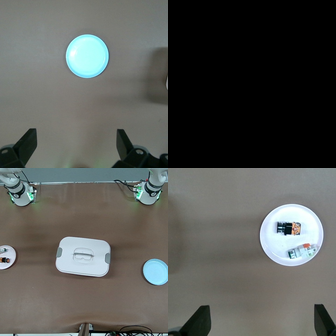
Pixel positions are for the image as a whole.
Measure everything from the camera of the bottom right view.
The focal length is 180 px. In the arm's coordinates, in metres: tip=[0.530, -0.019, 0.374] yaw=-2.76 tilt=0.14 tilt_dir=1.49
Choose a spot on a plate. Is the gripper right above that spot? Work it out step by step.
Plate: at (290, 213)
Spot straight below the gripper: (276, 233)
Gap right in the image ≈ 0.040 m
Gap up in the image ≈ 0.057 m
Image right, in the arm's axes = (cos(yaw), sin(yaw)) = (cos(-2.76), sin(-2.76)) = (-0.928, -0.372)
Image up, in the arm's axes = (-sin(yaw), cos(yaw)) = (0.372, -0.928)
Move = gap right × image right + gap up × image up = 0.040 × (-0.928, -0.372) + 0.057 × (0.372, -0.928) = (-0.016, -0.068) m
New position = tip + move = (0.530, -0.019) + (-0.016, -0.068) = (0.514, -0.087) m
Length of the move = √((-0.016)² + (-0.068)²) = 0.070 m
Lined up (within 0.02 m)? 0.070 ≥ 0.02, so no
